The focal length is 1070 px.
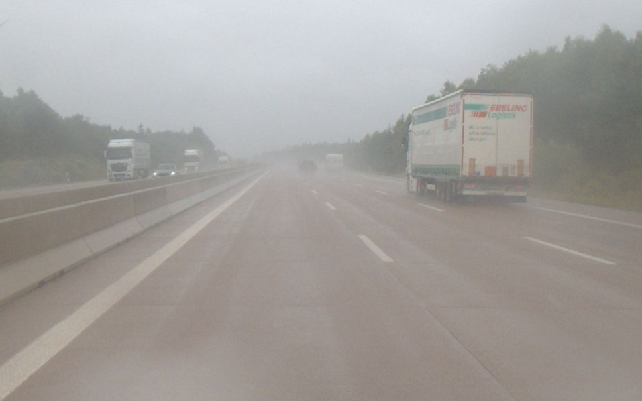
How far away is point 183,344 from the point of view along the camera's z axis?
891 cm

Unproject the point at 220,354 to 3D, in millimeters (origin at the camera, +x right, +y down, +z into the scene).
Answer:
(-780, 1142, 8403)

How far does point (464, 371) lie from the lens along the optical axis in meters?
7.97

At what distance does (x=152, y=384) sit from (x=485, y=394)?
2.26m

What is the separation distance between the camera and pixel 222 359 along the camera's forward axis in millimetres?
8226

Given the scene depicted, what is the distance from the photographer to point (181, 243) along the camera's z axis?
19.4 meters

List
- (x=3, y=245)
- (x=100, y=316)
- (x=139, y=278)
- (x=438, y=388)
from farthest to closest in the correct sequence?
(x=139, y=278) → (x=3, y=245) → (x=100, y=316) → (x=438, y=388)

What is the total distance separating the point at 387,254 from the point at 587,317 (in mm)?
7267

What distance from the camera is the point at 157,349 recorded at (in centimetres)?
880

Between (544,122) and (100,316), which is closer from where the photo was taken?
(100,316)

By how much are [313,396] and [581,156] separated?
31.5 meters

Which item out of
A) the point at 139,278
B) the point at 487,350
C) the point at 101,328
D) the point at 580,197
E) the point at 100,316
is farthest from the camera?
the point at 580,197

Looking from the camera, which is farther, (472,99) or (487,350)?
(472,99)

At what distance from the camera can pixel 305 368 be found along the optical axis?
8.02m

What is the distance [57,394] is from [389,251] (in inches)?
460

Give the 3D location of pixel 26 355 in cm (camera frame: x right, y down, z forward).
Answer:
(-226, 114, 825)

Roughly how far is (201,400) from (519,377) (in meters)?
2.32

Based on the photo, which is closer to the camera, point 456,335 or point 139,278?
point 456,335

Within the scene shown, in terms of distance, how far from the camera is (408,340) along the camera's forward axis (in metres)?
9.24

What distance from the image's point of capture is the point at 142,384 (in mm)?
7388

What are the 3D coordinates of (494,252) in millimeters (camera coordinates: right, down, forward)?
(6053, 1737, 37496)

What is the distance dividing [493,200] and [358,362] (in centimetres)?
2994

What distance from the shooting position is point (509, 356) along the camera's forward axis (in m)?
8.62
